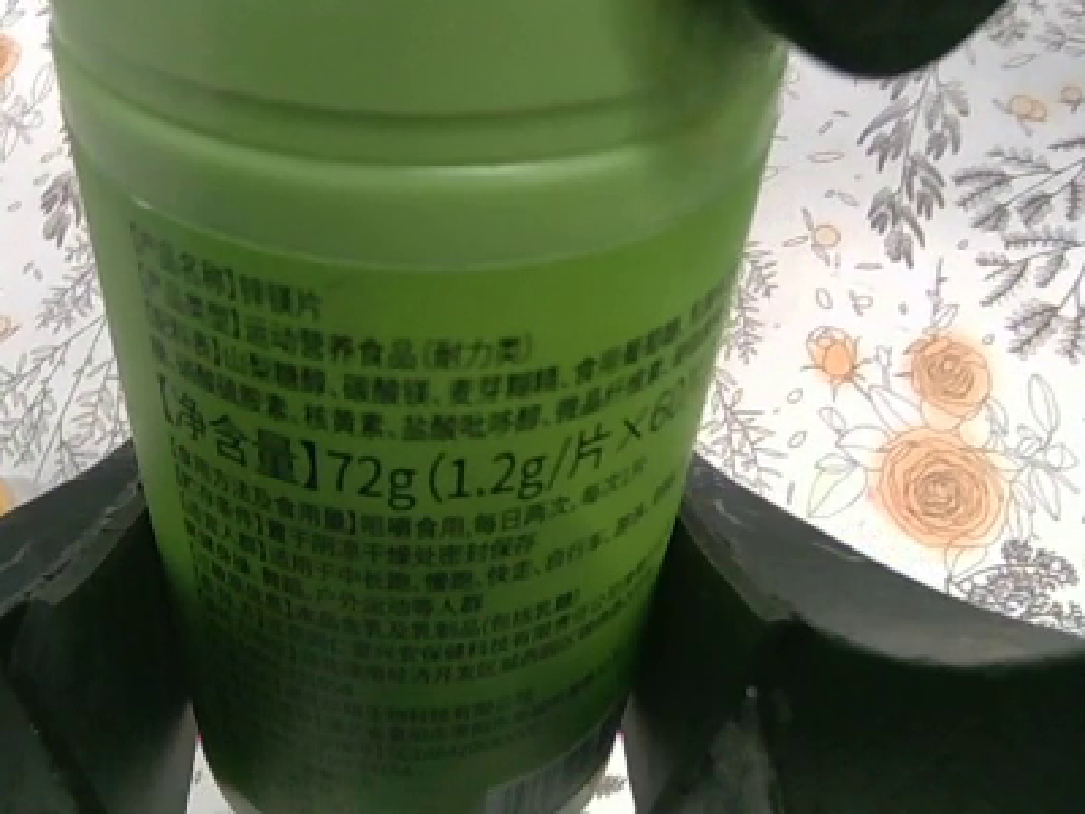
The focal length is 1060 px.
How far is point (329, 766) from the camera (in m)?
0.10
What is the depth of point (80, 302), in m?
0.41
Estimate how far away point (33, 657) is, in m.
0.07
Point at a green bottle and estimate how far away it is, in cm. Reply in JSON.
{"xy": [397, 305], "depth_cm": 6.3}
